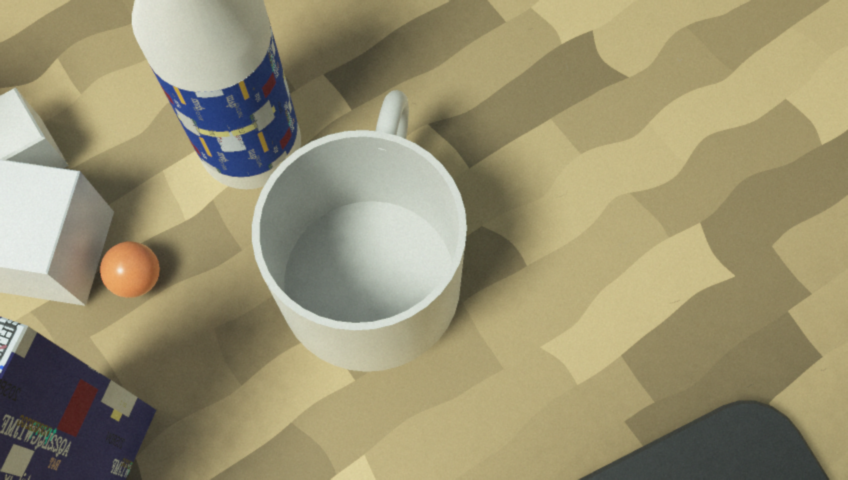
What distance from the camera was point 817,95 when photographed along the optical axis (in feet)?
1.631

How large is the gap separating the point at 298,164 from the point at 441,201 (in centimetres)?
6.7

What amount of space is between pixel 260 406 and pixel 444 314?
100mm

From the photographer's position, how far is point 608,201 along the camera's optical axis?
47.6 cm

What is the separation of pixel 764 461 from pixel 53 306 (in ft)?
1.139

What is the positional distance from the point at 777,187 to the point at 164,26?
314 millimetres

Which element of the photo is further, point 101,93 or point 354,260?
point 101,93

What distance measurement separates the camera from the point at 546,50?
508 mm

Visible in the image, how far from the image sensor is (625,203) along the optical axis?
1.559ft

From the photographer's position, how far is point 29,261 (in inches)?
16.19

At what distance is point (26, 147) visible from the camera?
1.479ft

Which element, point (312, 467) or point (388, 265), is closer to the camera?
point (312, 467)

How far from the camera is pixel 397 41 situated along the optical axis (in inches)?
20.07

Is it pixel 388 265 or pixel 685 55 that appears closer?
pixel 388 265

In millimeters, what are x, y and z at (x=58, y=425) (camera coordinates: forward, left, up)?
(341, 135, -69)

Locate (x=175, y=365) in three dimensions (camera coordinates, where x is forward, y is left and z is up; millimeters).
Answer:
(446, 120, -61)

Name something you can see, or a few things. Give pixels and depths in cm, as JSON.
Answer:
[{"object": "ball", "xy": [129, 269], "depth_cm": 43.6}]

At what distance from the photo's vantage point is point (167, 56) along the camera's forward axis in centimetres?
36.6
